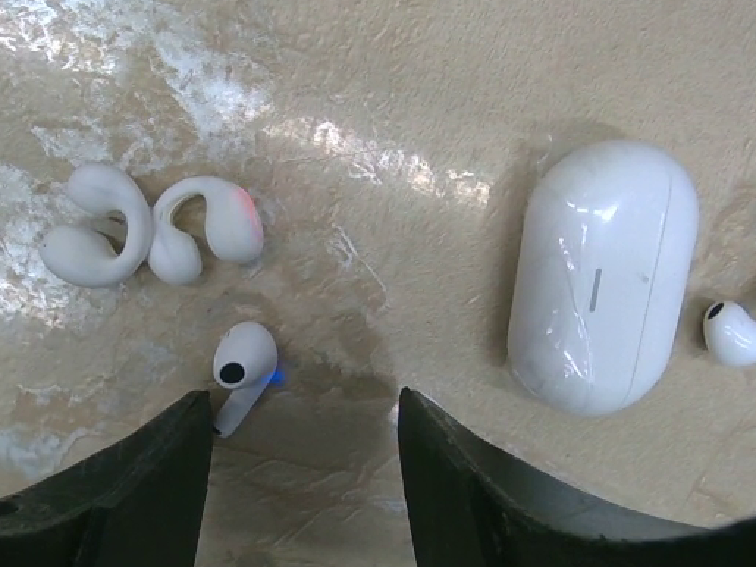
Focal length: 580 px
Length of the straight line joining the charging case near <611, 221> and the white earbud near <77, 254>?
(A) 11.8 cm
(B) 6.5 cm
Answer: A
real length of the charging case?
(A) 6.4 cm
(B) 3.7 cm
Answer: A
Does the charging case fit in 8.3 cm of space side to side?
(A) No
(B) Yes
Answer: B
